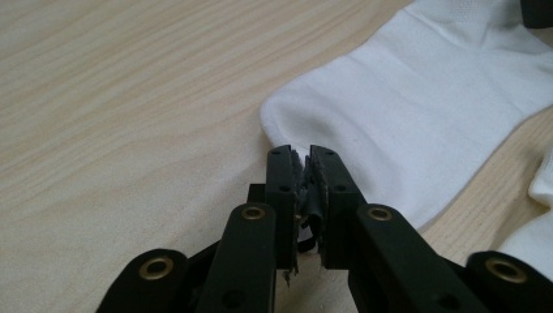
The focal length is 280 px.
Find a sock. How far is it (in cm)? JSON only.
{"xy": [414, 104], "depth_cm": 13.1}
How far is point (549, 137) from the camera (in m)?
0.14
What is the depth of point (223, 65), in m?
0.14
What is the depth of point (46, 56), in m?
0.14
